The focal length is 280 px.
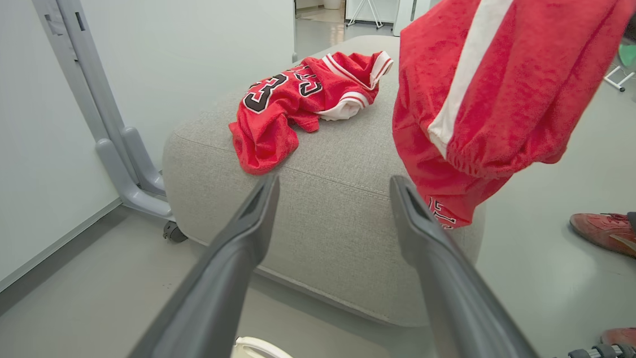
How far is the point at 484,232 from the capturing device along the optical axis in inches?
28.46

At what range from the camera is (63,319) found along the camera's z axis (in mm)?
531

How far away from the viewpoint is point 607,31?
11.8 cm

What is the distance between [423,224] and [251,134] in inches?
13.76

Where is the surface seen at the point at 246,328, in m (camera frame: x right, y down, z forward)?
(-0.134, 0.282, 0.528)

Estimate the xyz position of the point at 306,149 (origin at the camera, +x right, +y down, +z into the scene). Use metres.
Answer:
(-0.015, -0.043, 0.406)

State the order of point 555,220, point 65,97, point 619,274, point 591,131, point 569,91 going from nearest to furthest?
point 569,91 → point 65,97 → point 619,274 → point 555,220 → point 591,131

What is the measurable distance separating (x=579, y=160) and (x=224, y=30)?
139.8 centimetres

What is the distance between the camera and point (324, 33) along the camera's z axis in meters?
3.172

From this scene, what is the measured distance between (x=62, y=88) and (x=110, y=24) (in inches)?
6.80

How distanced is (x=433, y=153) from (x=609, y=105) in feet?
6.931

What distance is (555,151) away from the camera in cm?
14.5

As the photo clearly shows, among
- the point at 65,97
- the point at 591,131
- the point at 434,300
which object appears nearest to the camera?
the point at 434,300

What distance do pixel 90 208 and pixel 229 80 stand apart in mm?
579

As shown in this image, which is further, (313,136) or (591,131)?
(591,131)

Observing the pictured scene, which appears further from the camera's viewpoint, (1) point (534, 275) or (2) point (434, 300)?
(1) point (534, 275)

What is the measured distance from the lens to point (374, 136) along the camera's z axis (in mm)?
416

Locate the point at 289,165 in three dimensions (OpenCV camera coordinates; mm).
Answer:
(-40, -19, 398)

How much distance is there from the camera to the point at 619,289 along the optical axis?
582 mm

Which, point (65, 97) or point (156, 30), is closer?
point (65, 97)

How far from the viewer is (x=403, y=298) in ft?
1.271

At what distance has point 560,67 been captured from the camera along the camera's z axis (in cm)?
12.7

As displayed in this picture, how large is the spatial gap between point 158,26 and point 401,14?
9.804 feet
